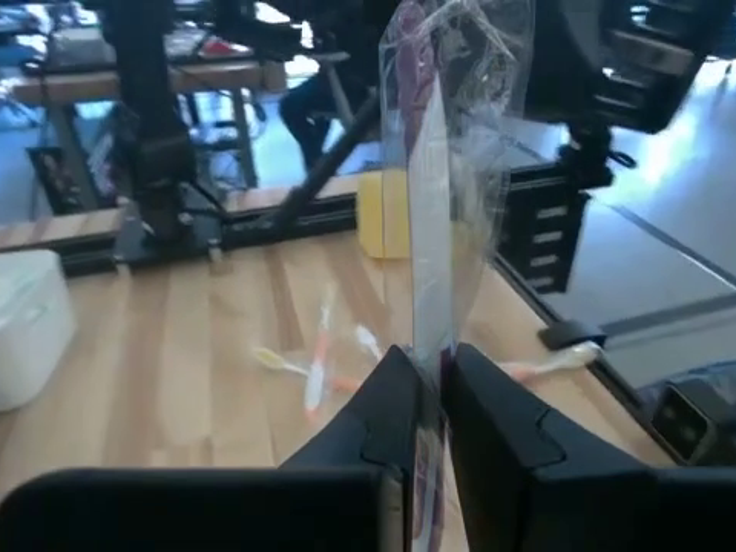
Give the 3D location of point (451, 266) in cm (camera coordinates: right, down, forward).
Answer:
(1.5, -0.2, 8.8)

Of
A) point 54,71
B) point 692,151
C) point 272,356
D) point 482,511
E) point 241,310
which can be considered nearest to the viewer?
point 482,511

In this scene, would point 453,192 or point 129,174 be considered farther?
point 129,174

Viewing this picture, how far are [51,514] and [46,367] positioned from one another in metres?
0.492

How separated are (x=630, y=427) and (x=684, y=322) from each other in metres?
1.692

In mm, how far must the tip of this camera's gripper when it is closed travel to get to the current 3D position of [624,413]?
344

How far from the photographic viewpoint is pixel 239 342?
19.02 inches

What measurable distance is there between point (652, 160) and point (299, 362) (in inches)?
131.65

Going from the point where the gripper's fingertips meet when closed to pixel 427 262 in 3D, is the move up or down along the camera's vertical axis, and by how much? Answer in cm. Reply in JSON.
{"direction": "up", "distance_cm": 2.2}

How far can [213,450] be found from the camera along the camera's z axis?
1.241 ft

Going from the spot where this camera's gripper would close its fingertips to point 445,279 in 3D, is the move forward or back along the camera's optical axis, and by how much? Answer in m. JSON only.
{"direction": "back", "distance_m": 0.020}

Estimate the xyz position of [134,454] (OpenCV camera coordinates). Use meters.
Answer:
(-0.176, 0.135, 0.379)

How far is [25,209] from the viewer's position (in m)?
2.581

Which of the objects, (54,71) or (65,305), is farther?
(54,71)

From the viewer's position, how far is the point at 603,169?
2.375 ft

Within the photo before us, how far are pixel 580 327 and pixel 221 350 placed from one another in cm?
33.9

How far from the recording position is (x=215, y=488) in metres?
0.034

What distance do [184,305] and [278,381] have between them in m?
0.166

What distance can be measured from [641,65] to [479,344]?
0.313 metres

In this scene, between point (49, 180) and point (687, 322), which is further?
point (49, 180)

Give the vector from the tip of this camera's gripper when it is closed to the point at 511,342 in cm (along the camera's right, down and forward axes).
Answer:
(12.0, 4.3, 35.1)

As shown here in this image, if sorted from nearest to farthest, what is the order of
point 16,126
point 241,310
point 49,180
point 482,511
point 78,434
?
point 482,511, point 78,434, point 241,310, point 49,180, point 16,126

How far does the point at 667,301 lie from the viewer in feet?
6.134

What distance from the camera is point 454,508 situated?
1.061 ft

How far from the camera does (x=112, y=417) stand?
412 millimetres

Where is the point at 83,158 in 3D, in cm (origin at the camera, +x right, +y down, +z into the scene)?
(-96.3, -39.8, 172.5)

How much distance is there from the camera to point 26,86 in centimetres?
157.5
